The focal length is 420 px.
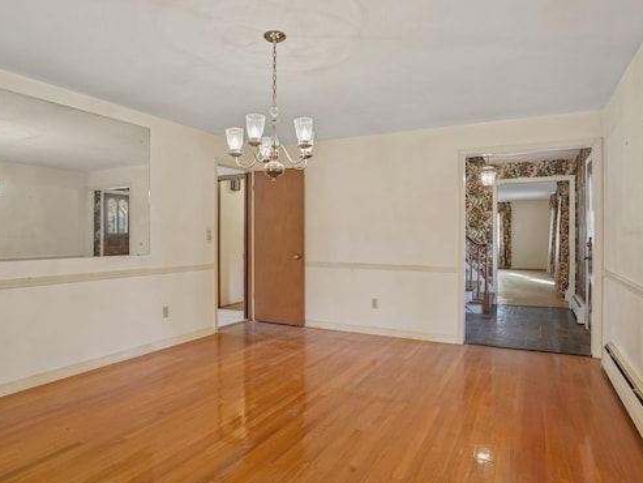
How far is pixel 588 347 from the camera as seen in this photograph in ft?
14.6

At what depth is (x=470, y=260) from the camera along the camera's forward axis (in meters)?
7.02

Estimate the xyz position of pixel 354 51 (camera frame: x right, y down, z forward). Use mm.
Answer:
(218, -1270, 2785)

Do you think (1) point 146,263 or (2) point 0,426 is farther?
(1) point 146,263

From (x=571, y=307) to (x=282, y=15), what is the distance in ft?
21.2

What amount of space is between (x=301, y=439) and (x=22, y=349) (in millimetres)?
2374

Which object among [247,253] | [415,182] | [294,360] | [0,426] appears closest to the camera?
[0,426]

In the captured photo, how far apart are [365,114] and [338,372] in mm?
2508

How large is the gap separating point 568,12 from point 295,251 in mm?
3925

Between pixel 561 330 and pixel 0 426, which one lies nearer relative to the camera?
pixel 0 426

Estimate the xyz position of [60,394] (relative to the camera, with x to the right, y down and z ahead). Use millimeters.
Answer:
(-1977, 1161, 3167)

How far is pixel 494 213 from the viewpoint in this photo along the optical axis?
23.8 feet

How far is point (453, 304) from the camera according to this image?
15.3 feet

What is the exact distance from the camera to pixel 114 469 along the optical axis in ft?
7.08

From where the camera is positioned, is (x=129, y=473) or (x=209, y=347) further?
(x=209, y=347)

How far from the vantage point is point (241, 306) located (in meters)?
7.09

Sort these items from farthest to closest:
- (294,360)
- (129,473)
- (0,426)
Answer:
1. (294,360)
2. (0,426)
3. (129,473)

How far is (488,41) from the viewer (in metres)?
2.64

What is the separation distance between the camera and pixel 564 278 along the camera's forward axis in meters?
7.99

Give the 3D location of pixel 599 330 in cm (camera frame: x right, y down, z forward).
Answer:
(268, 86, 407)

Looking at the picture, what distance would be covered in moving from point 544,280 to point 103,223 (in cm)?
1077

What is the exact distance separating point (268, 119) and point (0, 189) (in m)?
2.42

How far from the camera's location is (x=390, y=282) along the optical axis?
5.02m
